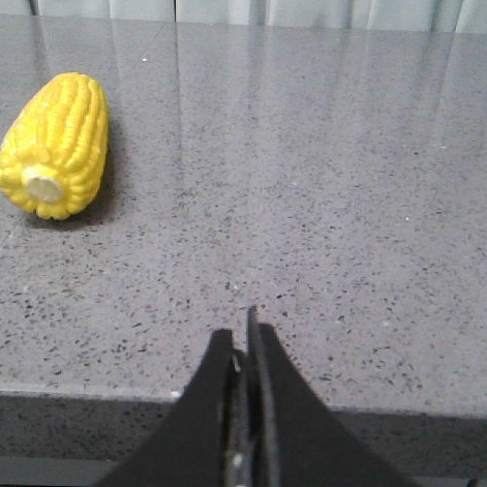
(1) Measure the gap from the fingertips to the corn at (55, 145). (Unit: cm) Answer in JSON.
Solution: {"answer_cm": 18}
